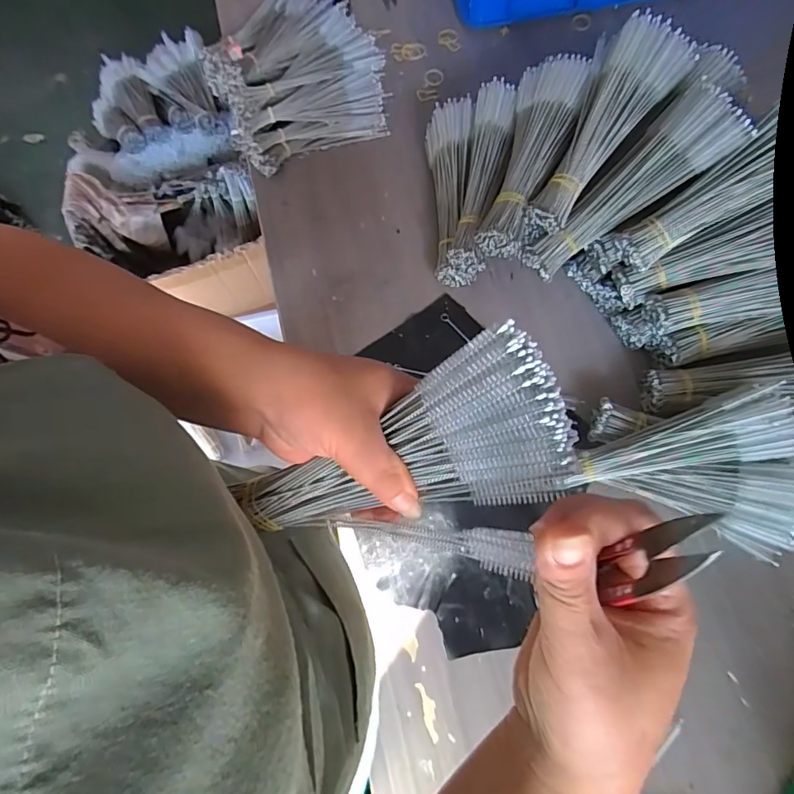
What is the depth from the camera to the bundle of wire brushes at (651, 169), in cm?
54.1
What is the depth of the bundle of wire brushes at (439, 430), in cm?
26.9
